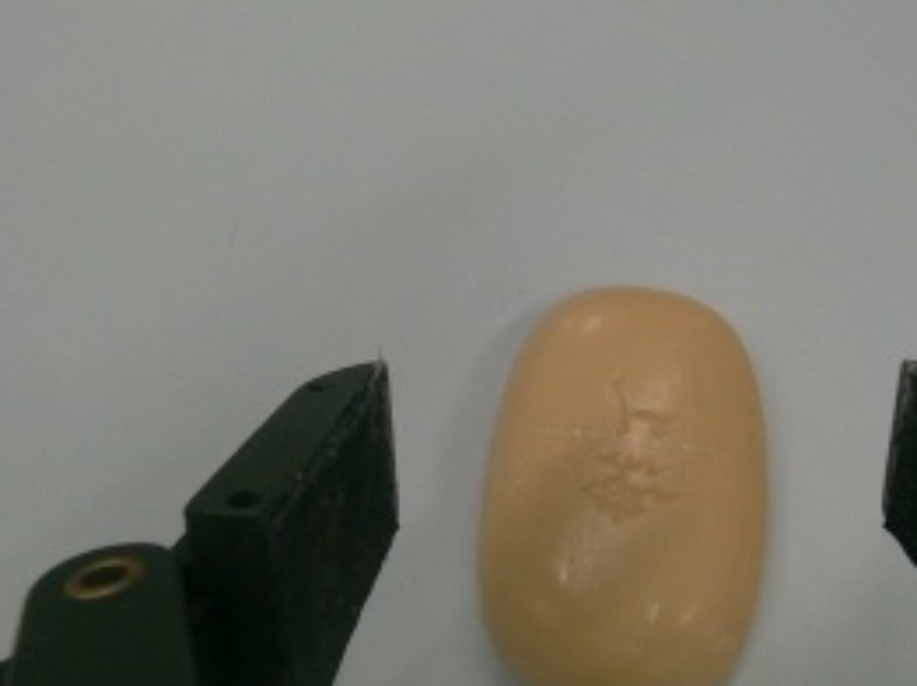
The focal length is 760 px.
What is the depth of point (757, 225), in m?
0.208
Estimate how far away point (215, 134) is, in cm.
22.2
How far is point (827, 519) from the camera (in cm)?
16.8
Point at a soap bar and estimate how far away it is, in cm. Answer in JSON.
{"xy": [624, 498], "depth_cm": 14.6}
